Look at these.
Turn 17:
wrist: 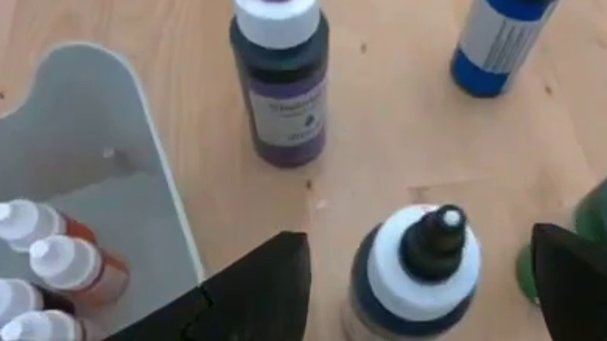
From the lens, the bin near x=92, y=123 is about 20 cm away.
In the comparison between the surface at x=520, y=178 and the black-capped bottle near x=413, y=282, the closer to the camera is the black-capped bottle near x=413, y=282.
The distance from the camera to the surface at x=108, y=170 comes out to 23 cm.
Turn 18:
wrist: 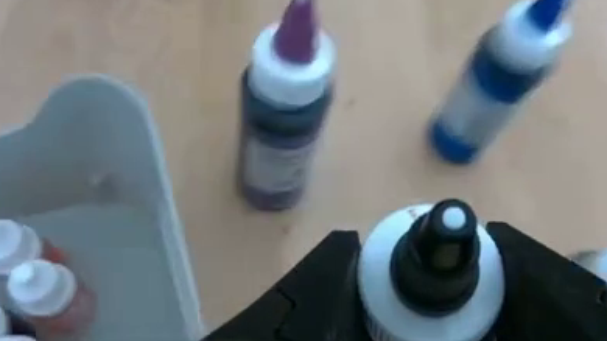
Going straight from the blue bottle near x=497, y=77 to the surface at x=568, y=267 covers 15 cm.
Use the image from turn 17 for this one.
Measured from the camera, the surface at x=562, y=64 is 26 cm away.
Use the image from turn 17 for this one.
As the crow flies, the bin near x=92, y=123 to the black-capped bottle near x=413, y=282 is 14 cm.
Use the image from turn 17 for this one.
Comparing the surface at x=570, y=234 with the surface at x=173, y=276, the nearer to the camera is the surface at x=570, y=234.
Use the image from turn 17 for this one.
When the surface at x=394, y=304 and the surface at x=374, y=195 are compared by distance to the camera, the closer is the surface at x=394, y=304.
